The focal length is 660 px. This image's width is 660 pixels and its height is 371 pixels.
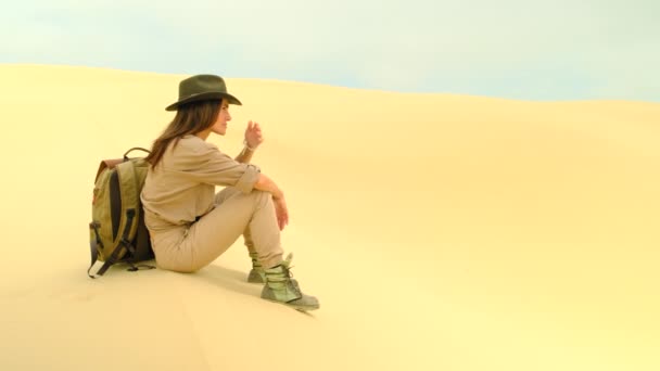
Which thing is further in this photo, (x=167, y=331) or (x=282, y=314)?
(x=282, y=314)

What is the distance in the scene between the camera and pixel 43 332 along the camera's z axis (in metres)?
3.05

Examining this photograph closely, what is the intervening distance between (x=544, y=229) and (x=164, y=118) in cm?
702

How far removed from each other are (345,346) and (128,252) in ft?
4.50

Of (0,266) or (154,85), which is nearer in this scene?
(0,266)

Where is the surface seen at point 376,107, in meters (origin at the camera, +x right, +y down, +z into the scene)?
(1.15, -1.93, 16.52)

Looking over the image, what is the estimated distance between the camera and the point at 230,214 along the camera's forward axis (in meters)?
3.72

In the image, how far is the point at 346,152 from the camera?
39.8 ft

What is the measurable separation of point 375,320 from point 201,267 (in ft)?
4.60

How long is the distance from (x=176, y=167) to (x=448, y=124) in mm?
10900

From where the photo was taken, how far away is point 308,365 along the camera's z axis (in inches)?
125

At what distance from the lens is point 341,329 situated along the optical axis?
404 centimetres

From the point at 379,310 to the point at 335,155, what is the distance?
279 inches

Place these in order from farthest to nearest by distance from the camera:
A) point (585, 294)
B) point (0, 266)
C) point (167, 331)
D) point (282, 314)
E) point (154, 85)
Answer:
point (154, 85) → point (585, 294) → point (0, 266) → point (282, 314) → point (167, 331)

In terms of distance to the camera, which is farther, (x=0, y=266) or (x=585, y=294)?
(x=585, y=294)

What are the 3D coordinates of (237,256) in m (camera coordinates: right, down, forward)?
(-0.77, 0.59, 5.54)

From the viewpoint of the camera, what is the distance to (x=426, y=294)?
688cm

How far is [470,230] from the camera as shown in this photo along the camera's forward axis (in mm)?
9211

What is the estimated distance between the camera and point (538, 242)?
29.2ft

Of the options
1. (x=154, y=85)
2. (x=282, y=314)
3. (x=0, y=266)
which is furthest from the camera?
(x=154, y=85)

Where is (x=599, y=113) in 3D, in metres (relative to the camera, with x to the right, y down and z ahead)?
(8.23, -2.20, 20.28)

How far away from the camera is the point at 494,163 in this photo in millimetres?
11609

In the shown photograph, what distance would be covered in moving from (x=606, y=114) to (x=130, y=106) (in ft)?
46.9
